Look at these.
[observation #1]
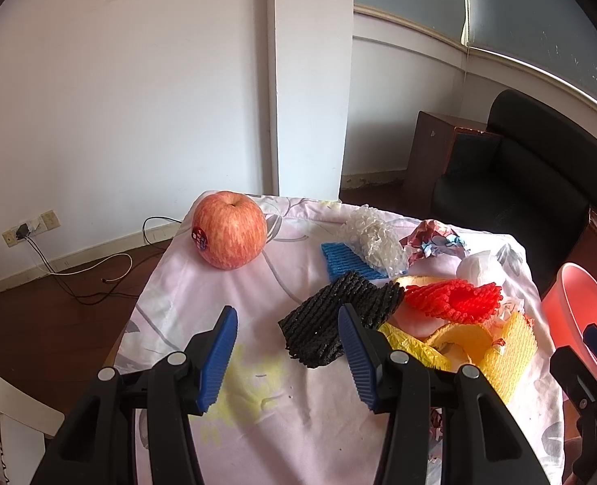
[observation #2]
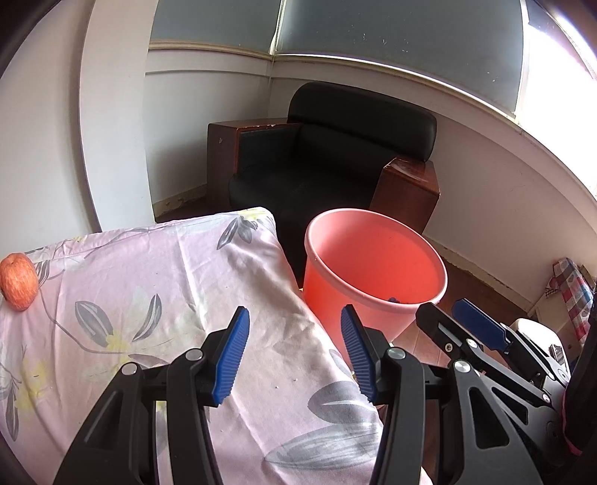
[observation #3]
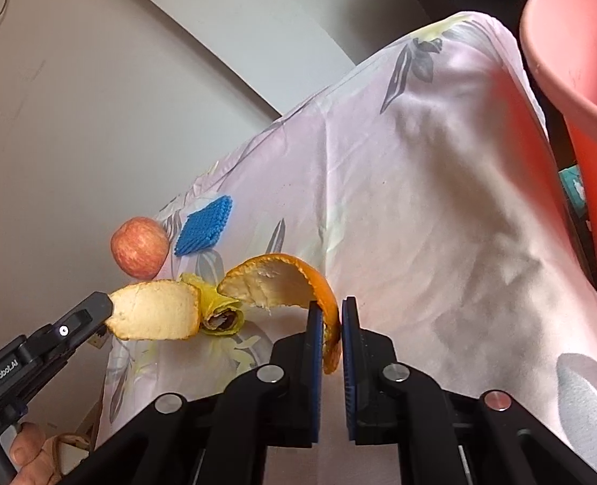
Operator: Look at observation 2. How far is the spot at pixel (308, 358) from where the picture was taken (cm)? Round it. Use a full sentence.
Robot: By my estimate, the spot at pixel (308, 358) is 21cm from the camera.
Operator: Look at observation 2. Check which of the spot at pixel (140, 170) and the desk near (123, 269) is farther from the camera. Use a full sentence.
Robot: Of the spot at pixel (140, 170) and the desk near (123, 269), the camera is farther from the spot at pixel (140, 170).
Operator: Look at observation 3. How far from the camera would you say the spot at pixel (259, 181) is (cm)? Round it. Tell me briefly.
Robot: The depth of the spot at pixel (259, 181) is 31cm.
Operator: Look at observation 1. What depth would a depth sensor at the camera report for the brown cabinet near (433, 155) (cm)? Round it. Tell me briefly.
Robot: The depth of the brown cabinet near (433, 155) is 79cm.
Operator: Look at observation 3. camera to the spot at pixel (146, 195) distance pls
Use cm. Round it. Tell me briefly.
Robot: The camera depth at the spot at pixel (146, 195) is 110cm.
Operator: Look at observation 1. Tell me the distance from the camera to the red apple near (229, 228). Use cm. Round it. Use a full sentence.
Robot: The red apple near (229, 228) has a depth from the camera of 23cm.
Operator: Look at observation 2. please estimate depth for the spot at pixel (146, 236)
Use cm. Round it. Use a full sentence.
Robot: The camera is separated from the spot at pixel (146, 236) by 29cm.
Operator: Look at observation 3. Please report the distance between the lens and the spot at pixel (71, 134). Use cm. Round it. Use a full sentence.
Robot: The camera is separated from the spot at pixel (71, 134) by 89cm.
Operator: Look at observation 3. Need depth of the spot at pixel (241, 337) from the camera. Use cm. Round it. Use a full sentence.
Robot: In camera coordinates, the spot at pixel (241, 337) has a depth of 22cm.
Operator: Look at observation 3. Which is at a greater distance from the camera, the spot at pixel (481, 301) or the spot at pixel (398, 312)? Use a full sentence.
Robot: Of the spot at pixel (481, 301) and the spot at pixel (398, 312), the more distant from the viewpoint is the spot at pixel (398, 312).
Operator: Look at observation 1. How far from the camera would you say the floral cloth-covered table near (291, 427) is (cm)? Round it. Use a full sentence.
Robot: By my estimate, the floral cloth-covered table near (291, 427) is 15cm from the camera.
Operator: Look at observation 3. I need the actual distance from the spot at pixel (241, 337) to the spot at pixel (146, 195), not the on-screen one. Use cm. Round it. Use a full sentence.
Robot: Going straight from the spot at pixel (241, 337) to the spot at pixel (146, 195) covers 104cm.
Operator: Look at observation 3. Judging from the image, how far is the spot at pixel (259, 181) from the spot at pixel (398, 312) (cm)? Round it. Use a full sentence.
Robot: The direct distance between the spot at pixel (259, 181) and the spot at pixel (398, 312) works out to 21cm.
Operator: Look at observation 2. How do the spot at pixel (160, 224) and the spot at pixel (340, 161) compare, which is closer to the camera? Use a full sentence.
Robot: Between the spot at pixel (340, 161) and the spot at pixel (160, 224), the nearer to the camera turns out to be the spot at pixel (160, 224).
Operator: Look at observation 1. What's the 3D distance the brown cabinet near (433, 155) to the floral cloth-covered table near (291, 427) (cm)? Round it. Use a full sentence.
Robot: The straight-line distance between the brown cabinet near (433, 155) and the floral cloth-covered table near (291, 427) is 94cm.
